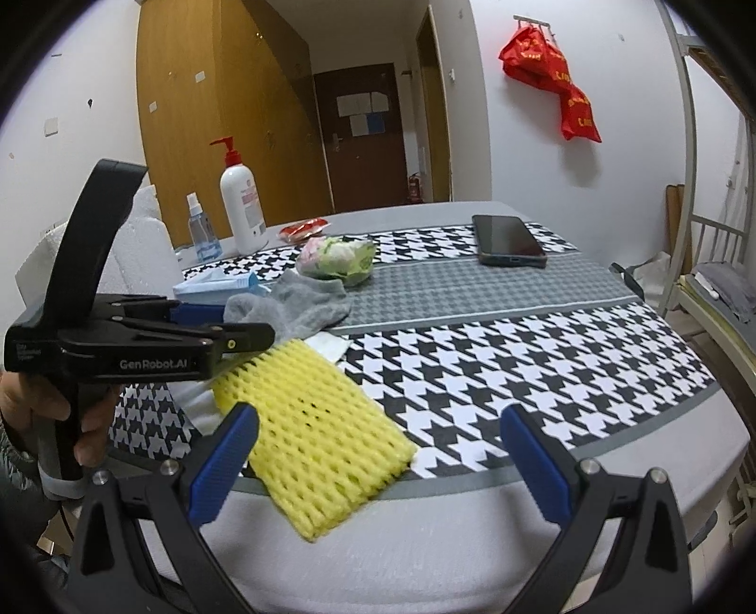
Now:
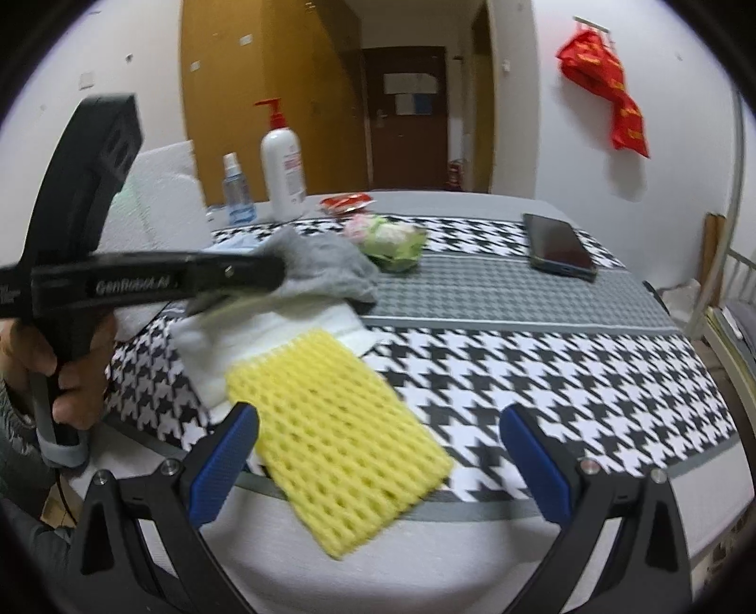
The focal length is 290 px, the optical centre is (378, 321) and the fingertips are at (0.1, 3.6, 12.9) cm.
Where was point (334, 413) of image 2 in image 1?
[306, 410]
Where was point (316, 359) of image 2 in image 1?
[290, 364]
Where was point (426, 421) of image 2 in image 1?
[384, 411]
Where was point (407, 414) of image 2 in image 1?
[370, 407]
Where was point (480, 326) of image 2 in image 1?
[430, 323]
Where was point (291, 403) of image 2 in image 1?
[269, 404]
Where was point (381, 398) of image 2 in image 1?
[347, 394]
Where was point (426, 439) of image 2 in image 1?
[387, 427]
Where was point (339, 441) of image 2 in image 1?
[310, 434]
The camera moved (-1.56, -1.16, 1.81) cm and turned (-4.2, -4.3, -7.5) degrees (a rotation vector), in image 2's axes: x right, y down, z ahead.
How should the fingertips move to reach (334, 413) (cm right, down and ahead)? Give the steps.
Match in image 1: (306, 410)
Lens distortion: small
Corrected for the turn = (306, 410) rotated by (4.2, 4.3, 7.5) degrees = (321, 378)
Disparity in y = 378 − 413 = -35 px
Pixels from centre = 378 − 321 = 57 px
Depth = (focal length × move down − pixels from centre × move ahead) ÷ disparity = (290 × (-1.16) − 57 × 1.81) ÷ (-35) = (-336.4 − 103.17) ÷ (-35) = -439.57 ÷ (-35) = 12.6 cm
Right of the camera ≈ -2.0 cm
Down from the camera ≈ 4.1 cm
Offset = (right, down, depth) − fingertips = (-2.0, 4.1, 12.6) − (0.1, 3.6, 12.9) = (-2.1, 0.5, -0.3) cm
Between the fingers? maybe
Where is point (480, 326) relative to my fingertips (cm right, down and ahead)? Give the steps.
Match in image 1: (430, 323)
Lens distortion: too large to triangulate
Depth by eye ≈ 19.4 cm
Right of the camera ≈ 7.1 cm
Down from the camera ≈ 0.3 cm
Offset = (right, down, depth) − fingertips = (7.1, 0.3, 19.4) − (0.1, 3.6, 12.9) = (7.0, -3.3, 6.5) cm
Between the fingers? no
